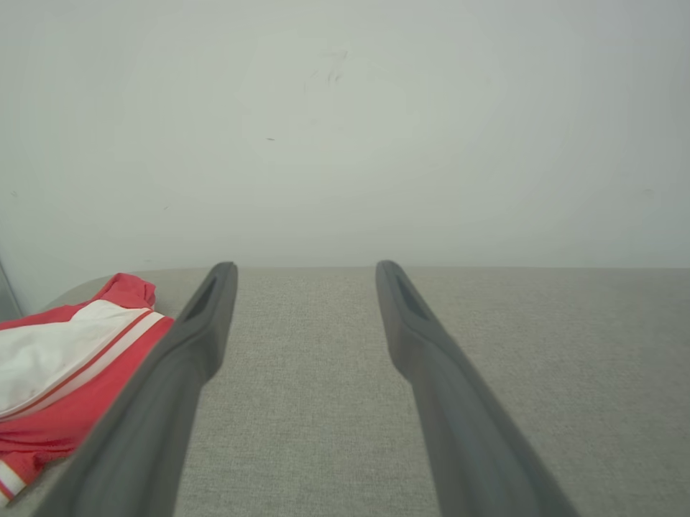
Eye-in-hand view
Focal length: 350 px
the garment at (41,373) camera depth:
239 mm.
farther from viewpoint the point at (346,364) vs the point at (305,290):
The point at (305,290).
depth to the point at (399,100):
567 mm.
the point at (378,99) z distance from camera:
566 mm.
camera range to the point at (341,220):
655 mm.
camera depth of the point at (481,206):
647 mm.
